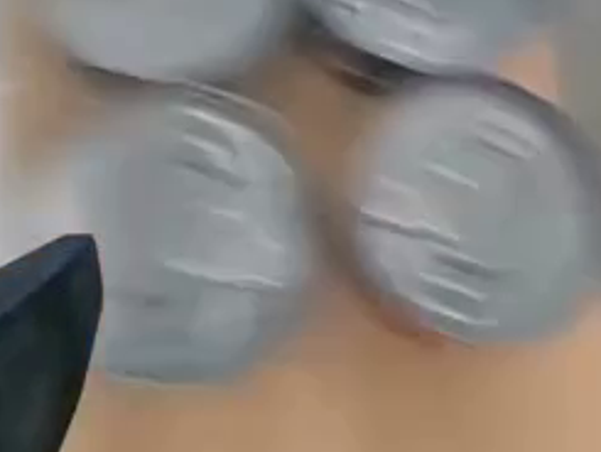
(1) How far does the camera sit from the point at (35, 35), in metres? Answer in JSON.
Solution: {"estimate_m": 0.261}
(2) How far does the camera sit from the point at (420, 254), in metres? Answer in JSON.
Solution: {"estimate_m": 0.240}
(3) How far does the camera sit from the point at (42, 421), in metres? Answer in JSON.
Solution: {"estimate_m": 0.093}
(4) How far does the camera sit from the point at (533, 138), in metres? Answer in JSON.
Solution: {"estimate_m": 0.254}
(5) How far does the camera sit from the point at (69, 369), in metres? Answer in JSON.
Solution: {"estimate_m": 0.098}
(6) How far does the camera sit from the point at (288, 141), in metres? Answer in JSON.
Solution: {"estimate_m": 0.238}
